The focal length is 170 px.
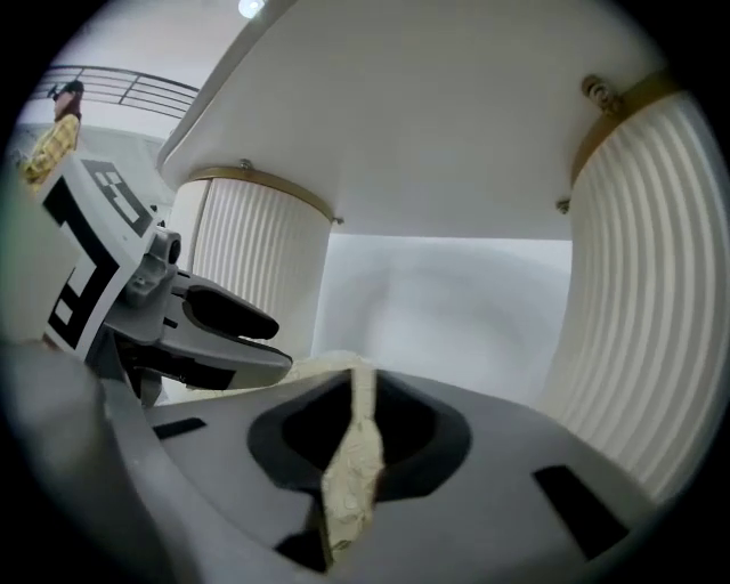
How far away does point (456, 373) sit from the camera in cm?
43.9

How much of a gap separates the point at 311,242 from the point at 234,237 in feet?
0.476

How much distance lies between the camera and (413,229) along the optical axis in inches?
17.04

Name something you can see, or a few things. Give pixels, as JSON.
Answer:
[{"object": "cushion", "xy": [353, 485]}]

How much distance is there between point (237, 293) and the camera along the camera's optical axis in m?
0.245

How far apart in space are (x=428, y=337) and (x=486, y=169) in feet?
1.508

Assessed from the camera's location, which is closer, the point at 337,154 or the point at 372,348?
the point at 337,154

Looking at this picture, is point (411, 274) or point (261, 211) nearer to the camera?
point (261, 211)

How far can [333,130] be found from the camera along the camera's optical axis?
0.141 m

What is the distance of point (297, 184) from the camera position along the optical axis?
0.892ft

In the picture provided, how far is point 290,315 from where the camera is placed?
12.54 inches

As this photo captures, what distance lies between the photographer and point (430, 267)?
1.697ft

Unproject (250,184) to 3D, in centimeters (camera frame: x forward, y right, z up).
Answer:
(22.2, -18.3, 16.9)

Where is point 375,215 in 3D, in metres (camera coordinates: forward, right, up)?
(0.380, 0.027, 0.172)

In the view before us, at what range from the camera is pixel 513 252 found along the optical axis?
1.225 feet

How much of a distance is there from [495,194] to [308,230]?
31.9 centimetres

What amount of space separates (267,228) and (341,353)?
583 millimetres
